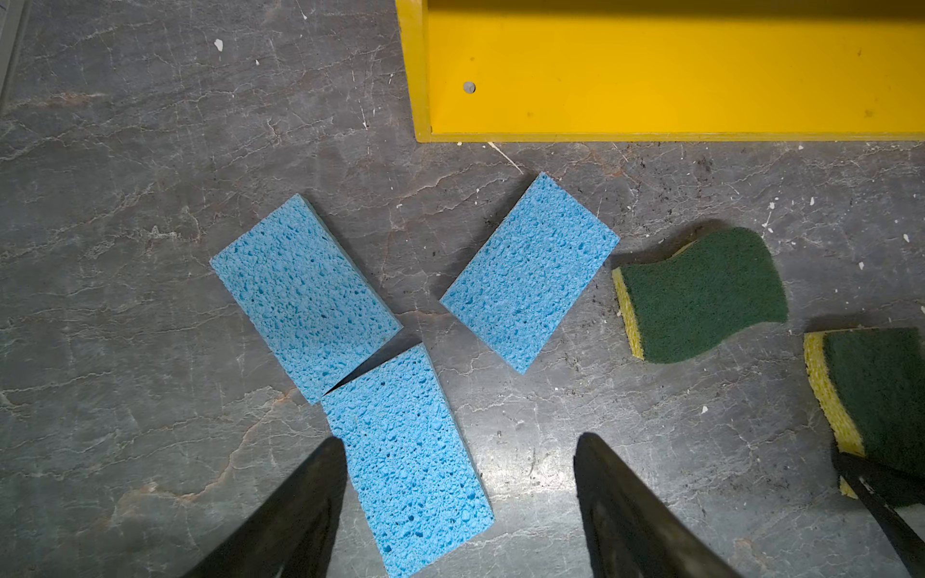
The width of the pitted light-blue sponge at (323, 320) is 3.0 inches.
Measured from the camera, the pitted light-blue sponge at (323, 320) is 8.8 inches away.
The longest visible dimension of the pitted light-blue sponge at (323, 320) is 4.7 inches.
